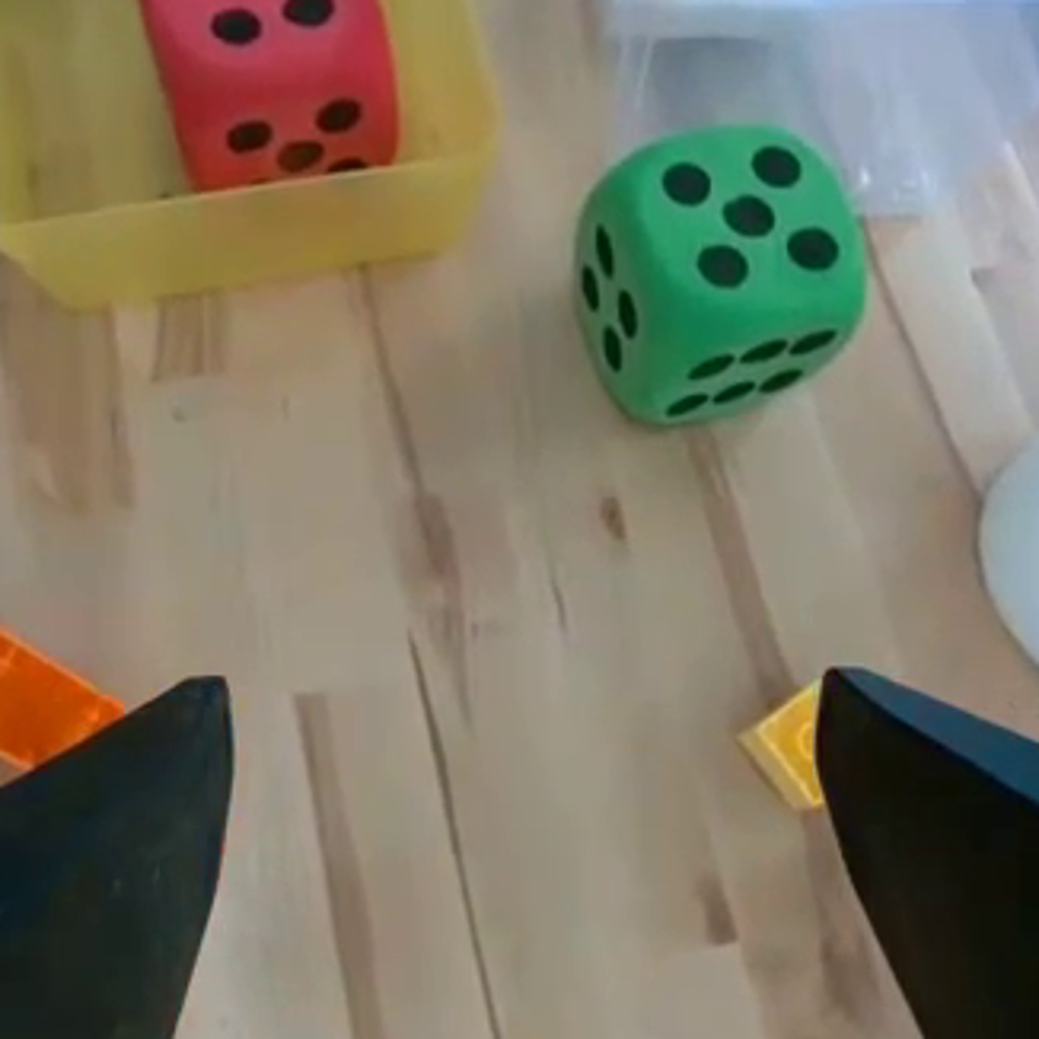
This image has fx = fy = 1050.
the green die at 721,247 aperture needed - 9.9cm
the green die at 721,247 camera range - 33.6cm
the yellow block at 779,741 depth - 34.6cm
